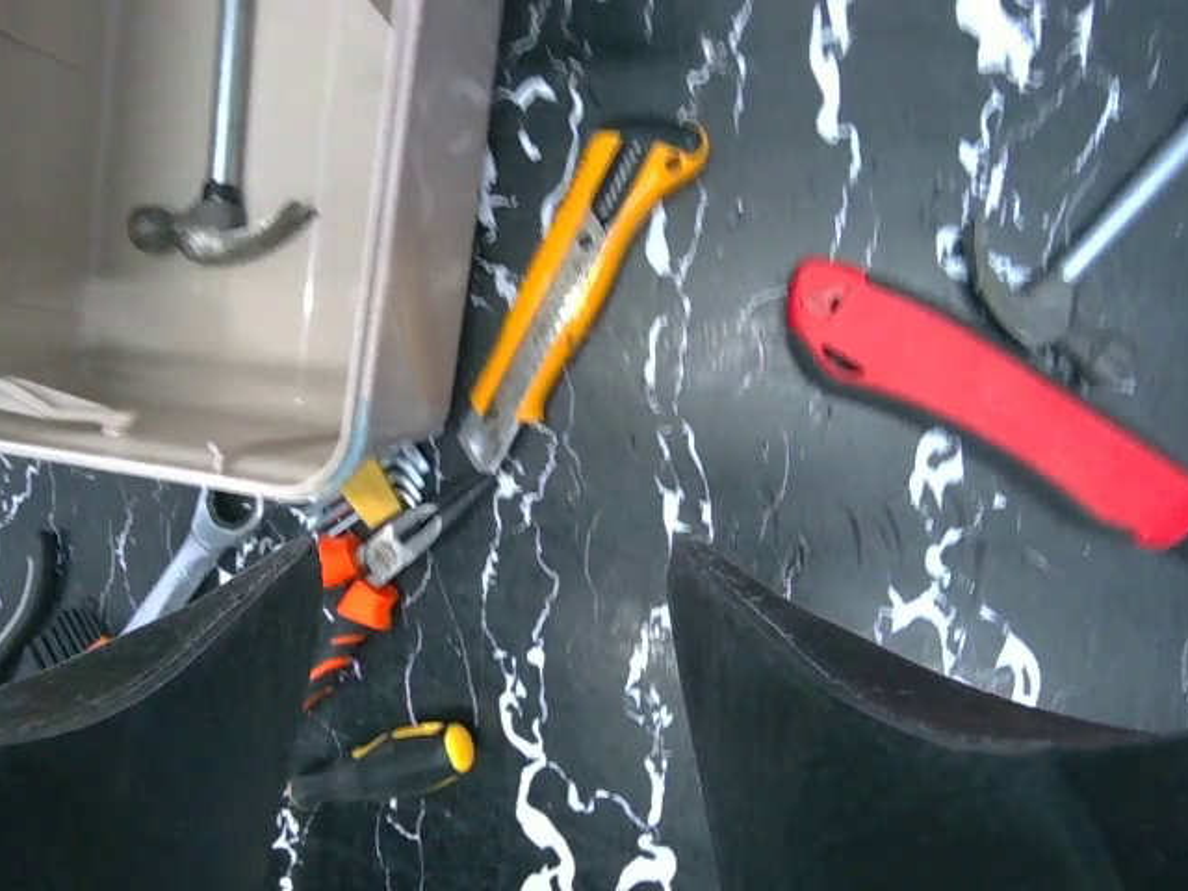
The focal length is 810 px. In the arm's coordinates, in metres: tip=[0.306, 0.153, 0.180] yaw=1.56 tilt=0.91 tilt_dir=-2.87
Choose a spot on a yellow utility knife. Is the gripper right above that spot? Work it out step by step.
Yellow utility knife: pixel (646, 156)
Where the gripper would land: (620, 495)
Offset right in the picture ≈ 0.013 m
Offset up in the picture ≈ 0.122 m
Picture right, in the arm's axes = (cos(yaw), sin(yaw)) = (cos(1.56), sin(1.56)) = (0.011, 1.000)
Picture up, in the arm's axes = (-sin(yaw), cos(yaw)) = (-1.000, 0.011)
Move = offset right × picture right + offset up × picture up = 0.013 × (0.011, 1.000) + 0.122 × (-1.000, 0.011) = (-0.122, 0.014) m
Target = tip + move = (0.306, 0.153) + (-0.122, 0.014) = (0.184, 0.167) m
Distance to move = √((-0.122)² + 0.014²) = 0.123 m
Lined up (within 0.02 m)? 0.123 ≥ 0.02, so no
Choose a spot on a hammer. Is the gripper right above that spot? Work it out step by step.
Hammer: pixel (208, 231)
Where the gripper would land: (620, 495)
Offset right in the picture ≈ -0.170 m
Offset up in the picture ≈ 0.109 m
Picture right, in the arm's axes = (cos(yaw), sin(yaw)) = (cos(1.56), sin(1.56)) = (0.011, 1.000)
Picture up, in the arm's axes = (-sin(yaw), cos(yaw)) = (-1.000, 0.011)
Move = offset right × picture right + offset up × picture up = -0.170 × (0.011, 1.000) + 0.109 × (-1.000, 0.011) = (-0.111, -0.169) m
Target = tip + move = (0.306, 0.153) + (-0.111, -0.169) = (0.195, -0.016) m
Distance to move = √((-0.111)² + (-0.169)²) = 0.202 m
Lined up (within 0.02 m)? 0.202 ≥ 0.02, so no
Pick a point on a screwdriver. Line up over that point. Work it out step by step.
Screwdriver: pixel (411, 761)
Where the gripper would land: (620, 495)
Offset right in the picture ≈ -0.079 m
Offset up in the picture ≈ -0.106 m
Picture right, in the arm's axes = (cos(yaw), sin(yaw)) = (cos(1.56), sin(1.56)) = (0.011, 1.000)
Picture up, in the arm's axes = (-sin(yaw), cos(yaw)) = (-1.000, 0.011)
Move = offset right × picture right + offset up × picture up = -0.079 × (0.011, 1.000) + (-0.106) × (-1.000, 0.011) = (0.105, -0.080) m
Target = tip + move = (0.306, 0.153) + (0.105, -0.080) = (0.411, 0.073) m
Distance to move = √(0.105² + (-0.080)²) = 0.132 m
Lined up to begin with (within 0.02 m)? 0.132 ≥ 0.02, so no
